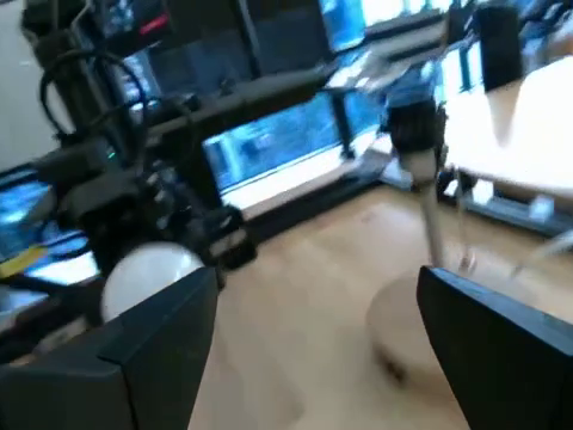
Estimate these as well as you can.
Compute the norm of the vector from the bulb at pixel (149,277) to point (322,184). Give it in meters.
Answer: roughly 0.584 meters
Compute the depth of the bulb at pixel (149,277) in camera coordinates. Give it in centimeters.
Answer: The bulb at pixel (149,277) sits about 21.5 centimeters away.
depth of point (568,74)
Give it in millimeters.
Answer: Close to 1037 millimeters.
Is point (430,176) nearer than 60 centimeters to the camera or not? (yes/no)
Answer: Yes.
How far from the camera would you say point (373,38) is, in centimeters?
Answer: Looks like 216.0 centimeters.
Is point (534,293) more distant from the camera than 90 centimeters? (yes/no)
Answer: No.
